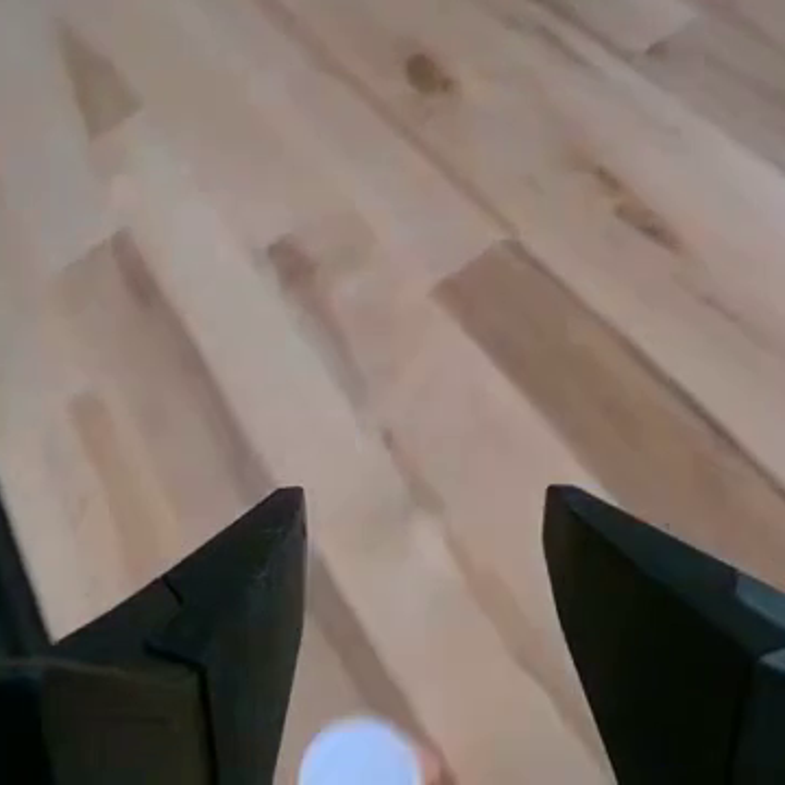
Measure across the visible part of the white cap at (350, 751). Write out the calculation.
Real size ~ 2.4 cm
Edges: (306, 751), (417, 751)
Size in the image = 417 - 306 = 111 px
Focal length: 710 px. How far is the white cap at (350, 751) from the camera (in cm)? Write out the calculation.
Distance from the camera = focal length * real size / size in the image = 710 * 2.4 / 111 = 15.4 cm
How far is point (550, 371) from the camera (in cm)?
25.0
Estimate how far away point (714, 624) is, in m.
0.063
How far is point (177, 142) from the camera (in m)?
0.343
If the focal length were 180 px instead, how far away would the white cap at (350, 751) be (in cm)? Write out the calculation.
Distance from the camera = focal length * real size / size in the image = 180 * 2.4 / 111 = 3.9 cm
